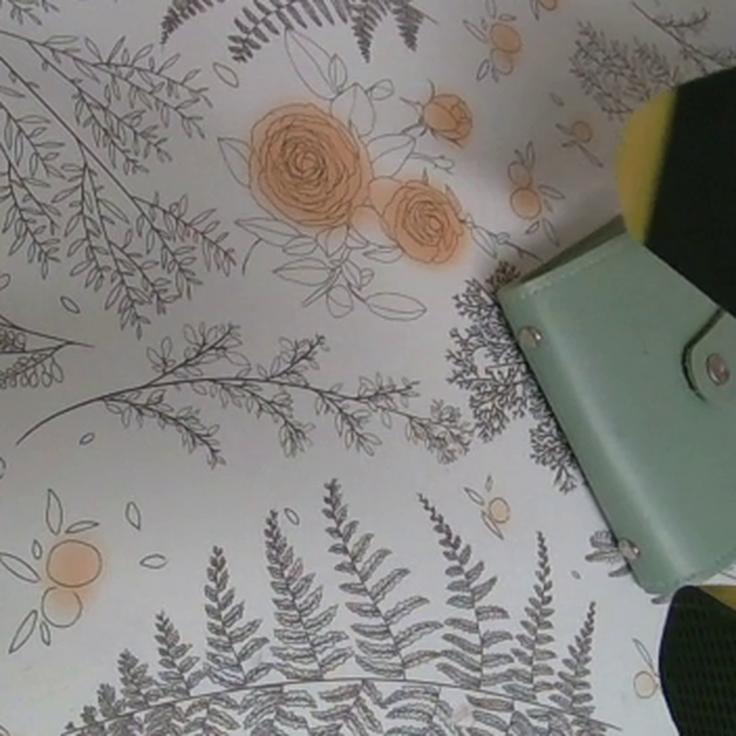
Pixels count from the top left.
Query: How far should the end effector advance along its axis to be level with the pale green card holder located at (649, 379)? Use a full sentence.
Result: The fingertips would draw level with the pale green card holder located at (649, 379) after a forward move of 5.9 inches.
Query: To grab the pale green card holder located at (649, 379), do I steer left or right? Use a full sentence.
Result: Measured against the claw, the pale green card holder located at (649, 379) lies right.
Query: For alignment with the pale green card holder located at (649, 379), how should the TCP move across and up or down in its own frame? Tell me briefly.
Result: Move 4.8 inches to the right and 2.0 inches down.
